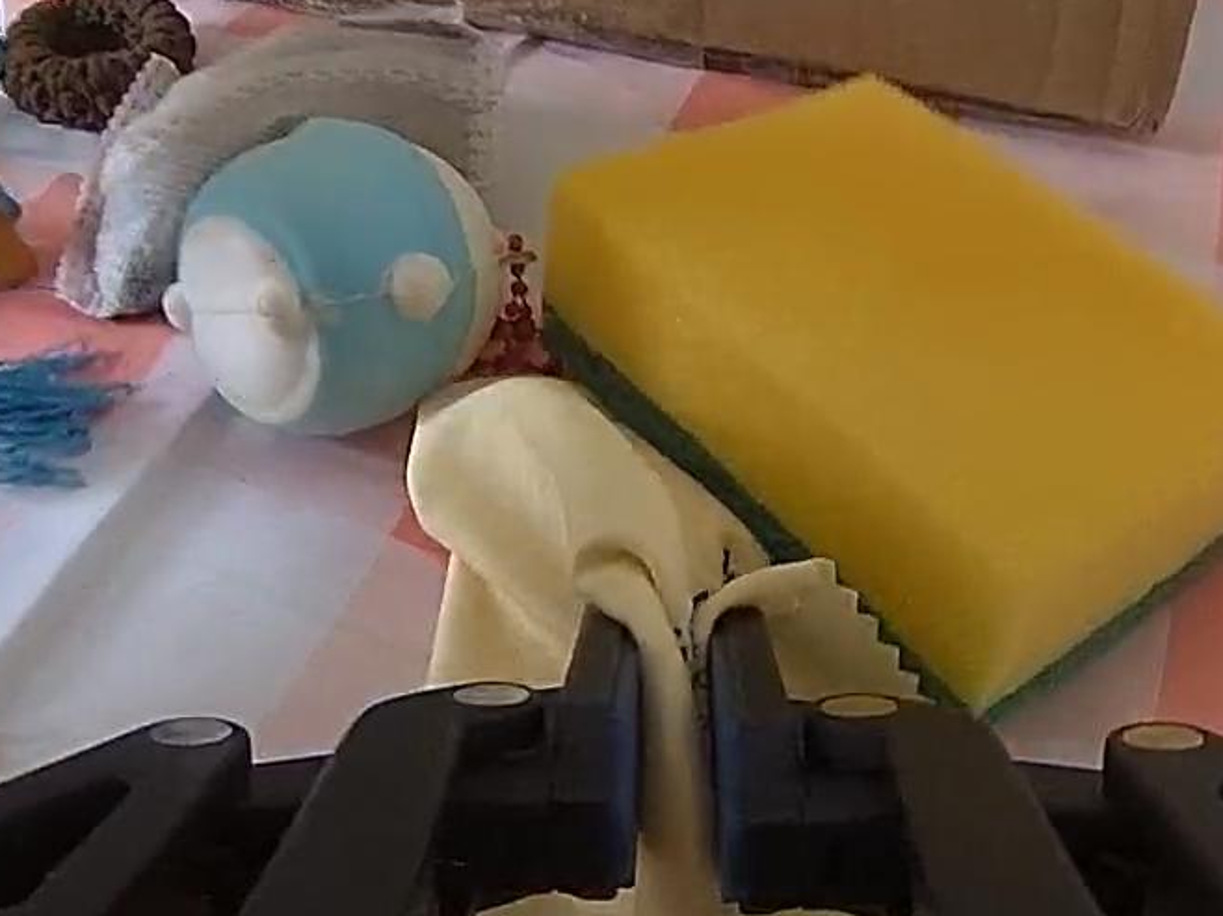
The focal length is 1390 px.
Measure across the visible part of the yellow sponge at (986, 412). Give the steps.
Actual size ≈ 9.8 cm
Opposite edges: (663, 140), (1180, 576)
Size in pixels = √((1180 − 663)² + (576 − 140)²) = 676 px
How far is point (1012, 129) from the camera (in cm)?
28.0
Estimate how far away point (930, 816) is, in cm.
8.0
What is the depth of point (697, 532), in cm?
14.0
